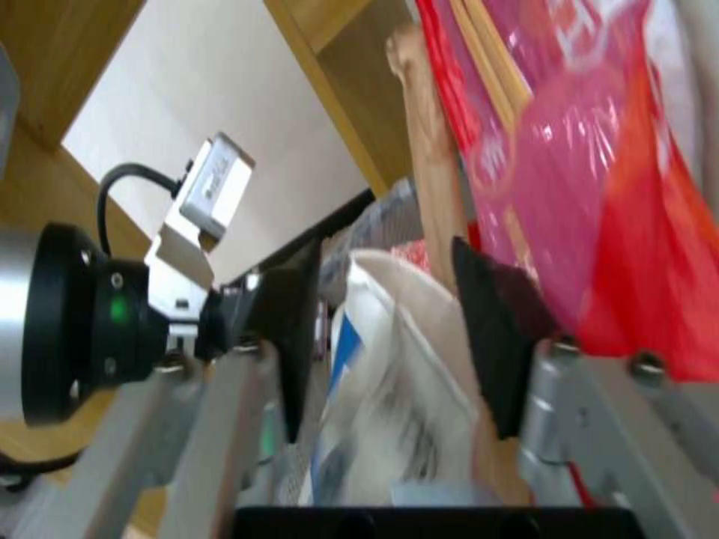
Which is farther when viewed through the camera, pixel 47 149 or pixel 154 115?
pixel 154 115

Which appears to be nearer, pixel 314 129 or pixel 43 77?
pixel 43 77

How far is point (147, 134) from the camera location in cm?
94.2

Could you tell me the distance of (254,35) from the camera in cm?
78.8

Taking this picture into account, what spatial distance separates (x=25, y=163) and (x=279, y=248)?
0.574 m

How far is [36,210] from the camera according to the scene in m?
0.617

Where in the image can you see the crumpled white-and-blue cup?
[398,373]

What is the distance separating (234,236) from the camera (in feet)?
3.549

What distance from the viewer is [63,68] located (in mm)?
592

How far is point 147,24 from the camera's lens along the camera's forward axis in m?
0.803

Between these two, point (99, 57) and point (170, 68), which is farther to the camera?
point (170, 68)

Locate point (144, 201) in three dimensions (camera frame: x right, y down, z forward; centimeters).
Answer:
(-62.0, -14.5, 104.9)

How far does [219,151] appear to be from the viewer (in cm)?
22.8

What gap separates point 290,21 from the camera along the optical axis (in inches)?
10.73

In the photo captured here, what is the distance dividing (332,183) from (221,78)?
316 mm

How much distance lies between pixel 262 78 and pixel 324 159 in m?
0.199

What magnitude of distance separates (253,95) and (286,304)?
0.848 meters

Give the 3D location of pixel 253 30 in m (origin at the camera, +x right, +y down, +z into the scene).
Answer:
(-0.228, -0.382, 0.780)
